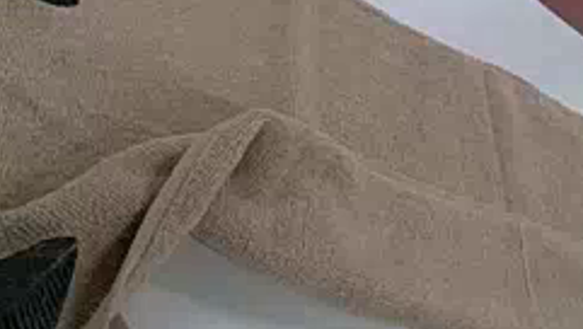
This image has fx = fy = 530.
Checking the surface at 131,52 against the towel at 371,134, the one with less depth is the surface at 131,52.
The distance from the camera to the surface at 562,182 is 17.3 inches.
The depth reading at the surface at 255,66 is 12.5 inches.
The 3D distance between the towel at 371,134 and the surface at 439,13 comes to 6.7 inches.
